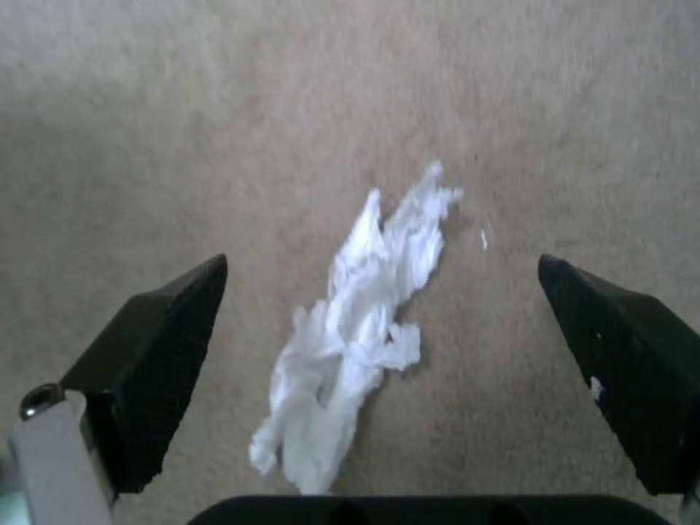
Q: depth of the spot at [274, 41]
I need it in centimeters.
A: 19.5 cm
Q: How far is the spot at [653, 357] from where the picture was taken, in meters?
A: 0.075 m
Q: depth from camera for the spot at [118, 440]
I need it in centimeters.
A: 6.8 cm
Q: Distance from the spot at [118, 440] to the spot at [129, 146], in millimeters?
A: 159 mm
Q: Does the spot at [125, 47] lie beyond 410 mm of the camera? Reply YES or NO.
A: NO
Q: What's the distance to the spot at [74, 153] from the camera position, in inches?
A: 7.4 in
